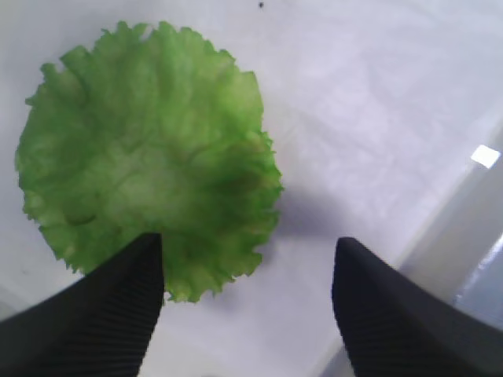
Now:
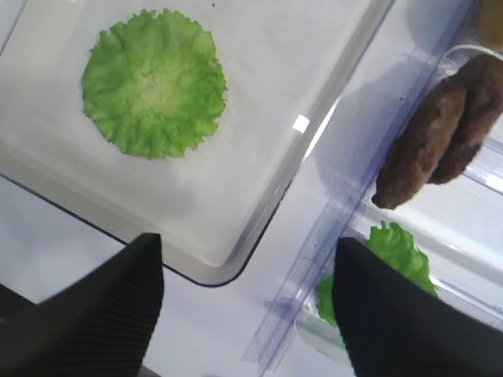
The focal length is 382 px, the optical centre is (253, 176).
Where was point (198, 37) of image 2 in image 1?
[229, 81]
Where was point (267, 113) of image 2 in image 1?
[356, 220]
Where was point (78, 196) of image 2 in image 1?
hidden
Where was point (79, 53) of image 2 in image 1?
[20, 95]
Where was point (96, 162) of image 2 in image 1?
[56, 279]
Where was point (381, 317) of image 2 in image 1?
on the gripper
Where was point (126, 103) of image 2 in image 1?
[96, 199]
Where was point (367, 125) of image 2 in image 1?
out of view
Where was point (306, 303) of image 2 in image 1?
out of view
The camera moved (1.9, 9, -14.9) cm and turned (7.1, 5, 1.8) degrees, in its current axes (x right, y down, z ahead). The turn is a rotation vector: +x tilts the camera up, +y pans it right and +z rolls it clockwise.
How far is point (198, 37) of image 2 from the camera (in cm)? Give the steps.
Same point in image 1: (229, 81)
Lens distortion: small
Without the rotation = (229, 81) rotated by (-7.1, -5, -1.8) degrees = (194, 131)
Shift in y = 131 - 37 = 94 px
Pixels from centre = 131 - 176 = -45 px
Depth = (focal length * move down - pixels from centre * move ahead) / shift = (382 * 9 - (-45) * (-14.9)) / 94 = (3438 - 670.5) / 94 = 2767.5 / 94 = 29.4 cm
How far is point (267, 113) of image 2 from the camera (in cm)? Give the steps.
Same point in image 1: (356, 220)
Lens distortion: small
Without the rotation = (356, 220) rotated by (-7.1, -5, -1.8) degrees = (325, 265)
Shift in y = 265 - 113 = 152 px
Pixels from centre = 265 - 176 = 89 px
Depth = (focal length * move down - pixels from centre * move ahead) / shift = (382 * 9 - 89 * (-14.9)) / 152 = (3438 - (-1326.1)) / 152 = 4764.1 / 152 = 31.3 cm
